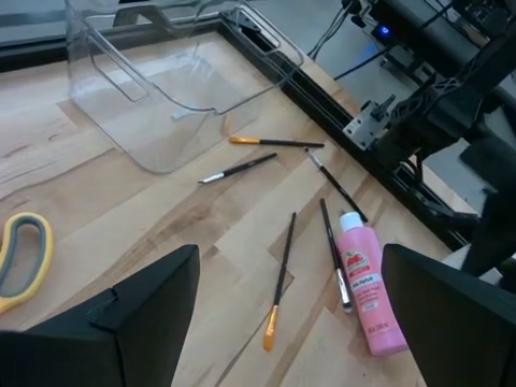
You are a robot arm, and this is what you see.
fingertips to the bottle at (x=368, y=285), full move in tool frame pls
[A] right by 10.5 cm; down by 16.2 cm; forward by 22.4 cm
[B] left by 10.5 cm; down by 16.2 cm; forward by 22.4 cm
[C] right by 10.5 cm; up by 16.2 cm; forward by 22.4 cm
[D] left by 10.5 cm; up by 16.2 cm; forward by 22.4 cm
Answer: [A] right by 10.5 cm; down by 16.2 cm; forward by 22.4 cm
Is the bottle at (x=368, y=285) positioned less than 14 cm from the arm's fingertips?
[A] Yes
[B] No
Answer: [B] No
